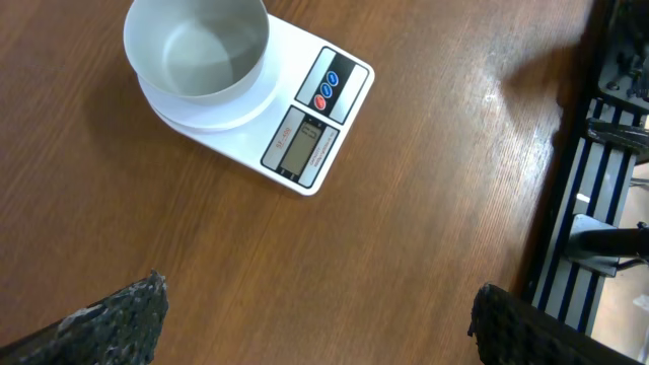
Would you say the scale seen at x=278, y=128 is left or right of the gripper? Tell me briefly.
Hmm, left.
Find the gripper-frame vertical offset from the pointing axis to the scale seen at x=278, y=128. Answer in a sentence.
Shift 22 millimeters down.
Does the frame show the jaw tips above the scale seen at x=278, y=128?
No.
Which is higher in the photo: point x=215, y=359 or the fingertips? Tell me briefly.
In the photo, the fingertips appear higher than point x=215, y=359.
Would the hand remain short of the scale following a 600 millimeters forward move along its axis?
No.
